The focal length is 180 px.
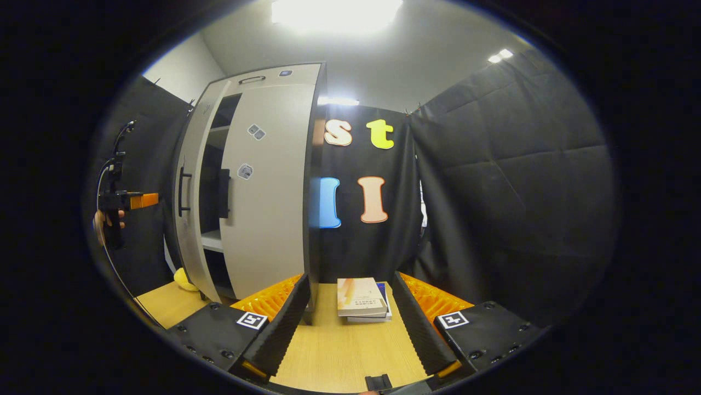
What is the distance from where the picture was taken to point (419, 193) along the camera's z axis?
44.04 inches

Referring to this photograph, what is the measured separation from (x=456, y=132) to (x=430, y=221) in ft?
2.05

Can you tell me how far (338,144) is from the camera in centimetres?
108.8

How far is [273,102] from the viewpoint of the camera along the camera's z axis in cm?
43.3

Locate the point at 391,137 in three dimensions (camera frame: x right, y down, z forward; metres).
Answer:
(0.299, -0.539, 1.197)

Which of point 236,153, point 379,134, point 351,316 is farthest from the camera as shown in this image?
point 379,134

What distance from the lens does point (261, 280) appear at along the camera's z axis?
0.44 m

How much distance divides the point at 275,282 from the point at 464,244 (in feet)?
2.69

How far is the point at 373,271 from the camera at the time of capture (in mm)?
1029

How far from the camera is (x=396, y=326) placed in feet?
1.67

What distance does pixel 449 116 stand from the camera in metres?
0.80

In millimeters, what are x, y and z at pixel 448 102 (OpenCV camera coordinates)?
(601, -687, 787)

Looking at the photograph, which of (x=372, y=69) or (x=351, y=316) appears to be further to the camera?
(x=372, y=69)

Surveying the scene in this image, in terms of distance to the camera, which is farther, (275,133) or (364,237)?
(364,237)

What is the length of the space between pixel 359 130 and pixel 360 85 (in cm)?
137.6

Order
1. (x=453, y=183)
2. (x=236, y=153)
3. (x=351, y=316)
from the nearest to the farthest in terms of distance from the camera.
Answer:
1. (x=236, y=153)
2. (x=351, y=316)
3. (x=453, y=183)

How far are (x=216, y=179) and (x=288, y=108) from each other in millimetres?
593

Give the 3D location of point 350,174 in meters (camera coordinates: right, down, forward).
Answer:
(-0.002, -0.188, 1.071)

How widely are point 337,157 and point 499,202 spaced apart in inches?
36.78

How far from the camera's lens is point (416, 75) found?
156.3 cm

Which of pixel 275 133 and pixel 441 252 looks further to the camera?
pixel 441 252

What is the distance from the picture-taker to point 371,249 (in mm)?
1041

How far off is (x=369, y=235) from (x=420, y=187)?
1.651 ft
